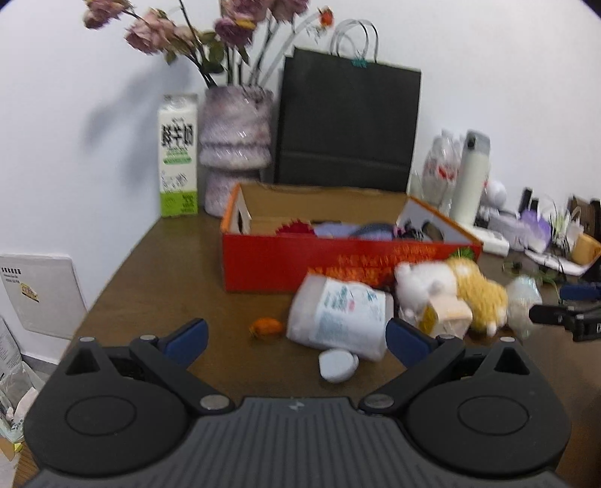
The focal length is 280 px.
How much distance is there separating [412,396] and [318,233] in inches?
15.86

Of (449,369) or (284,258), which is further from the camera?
(284,258)

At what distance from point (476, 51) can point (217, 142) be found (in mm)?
716

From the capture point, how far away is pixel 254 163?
18.34 inches

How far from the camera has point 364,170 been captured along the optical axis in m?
0.50

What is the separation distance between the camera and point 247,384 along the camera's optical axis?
0.20 metres

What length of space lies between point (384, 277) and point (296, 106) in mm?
328

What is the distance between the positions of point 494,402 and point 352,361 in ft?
0.53

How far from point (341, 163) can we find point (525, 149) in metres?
0.69

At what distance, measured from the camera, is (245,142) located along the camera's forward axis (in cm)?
44.1

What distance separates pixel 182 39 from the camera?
1.043ft

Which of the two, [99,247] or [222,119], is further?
[99,247]

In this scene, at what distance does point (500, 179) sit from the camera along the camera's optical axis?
0.68m

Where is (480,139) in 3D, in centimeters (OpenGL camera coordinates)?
(37.9, 23.4, -46.2)

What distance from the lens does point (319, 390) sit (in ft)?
0.64

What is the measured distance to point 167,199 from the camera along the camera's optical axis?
19.05 inches

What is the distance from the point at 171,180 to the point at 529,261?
2.501 feet

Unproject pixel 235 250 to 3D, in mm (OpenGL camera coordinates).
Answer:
(-62, 2, -274)

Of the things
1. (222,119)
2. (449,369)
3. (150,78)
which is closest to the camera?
(449,369)

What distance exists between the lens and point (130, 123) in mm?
497

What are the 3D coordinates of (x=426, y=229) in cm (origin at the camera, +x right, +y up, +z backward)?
(22.1, 3.8, -44.8)

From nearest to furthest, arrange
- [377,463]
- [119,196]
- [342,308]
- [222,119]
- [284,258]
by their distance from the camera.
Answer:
[377,463] → [342,308] → [284,258] → [222,119] → [119,196]

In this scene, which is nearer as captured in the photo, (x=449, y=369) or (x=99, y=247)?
(x=449, y=369)
